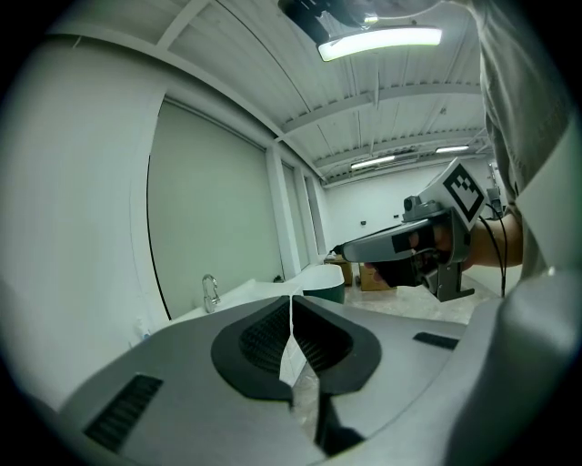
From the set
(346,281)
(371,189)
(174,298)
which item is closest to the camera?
(174,298)

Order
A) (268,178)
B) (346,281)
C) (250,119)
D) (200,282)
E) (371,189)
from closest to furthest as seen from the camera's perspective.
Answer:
(200,282), (250,119), (268,178), (346,281), (371,189)

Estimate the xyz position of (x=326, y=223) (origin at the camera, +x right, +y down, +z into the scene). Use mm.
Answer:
(1102, -247, 4172)

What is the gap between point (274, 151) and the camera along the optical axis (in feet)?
6.525

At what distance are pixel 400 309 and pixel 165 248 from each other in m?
2.445

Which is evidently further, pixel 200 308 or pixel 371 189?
pixel 371 189

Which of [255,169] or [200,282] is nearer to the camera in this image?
[200,282]

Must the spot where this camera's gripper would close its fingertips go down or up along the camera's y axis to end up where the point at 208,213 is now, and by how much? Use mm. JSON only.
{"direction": "up", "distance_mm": 207}

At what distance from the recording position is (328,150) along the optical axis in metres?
2.959

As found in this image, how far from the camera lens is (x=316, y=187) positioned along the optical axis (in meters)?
3.877

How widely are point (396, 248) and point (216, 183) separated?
1413mm

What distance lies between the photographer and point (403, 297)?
1.540m

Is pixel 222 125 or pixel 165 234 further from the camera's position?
pixel 222 125

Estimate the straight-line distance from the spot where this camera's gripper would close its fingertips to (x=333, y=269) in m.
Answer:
2.197

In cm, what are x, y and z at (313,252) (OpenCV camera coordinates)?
(49.9, 46.3, 295.5)

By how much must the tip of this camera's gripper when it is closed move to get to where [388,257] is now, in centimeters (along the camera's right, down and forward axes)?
(9.7, -2.6, 1.7)

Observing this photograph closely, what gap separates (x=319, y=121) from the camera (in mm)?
1658

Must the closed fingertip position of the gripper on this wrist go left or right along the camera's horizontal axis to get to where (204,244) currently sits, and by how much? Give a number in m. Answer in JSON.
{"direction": "left", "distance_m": 0.695}

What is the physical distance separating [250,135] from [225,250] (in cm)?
152.5

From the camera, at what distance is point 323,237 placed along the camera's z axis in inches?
143.21

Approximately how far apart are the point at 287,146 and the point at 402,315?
327.2 centimetres

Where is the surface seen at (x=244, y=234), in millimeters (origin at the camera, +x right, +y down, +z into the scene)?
(-491, 32, 1418)

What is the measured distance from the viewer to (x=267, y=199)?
1935mm

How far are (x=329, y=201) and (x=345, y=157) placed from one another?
6.322 ft

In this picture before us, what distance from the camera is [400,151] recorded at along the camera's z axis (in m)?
3.013

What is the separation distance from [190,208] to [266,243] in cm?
101.4

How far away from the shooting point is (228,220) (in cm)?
125.6
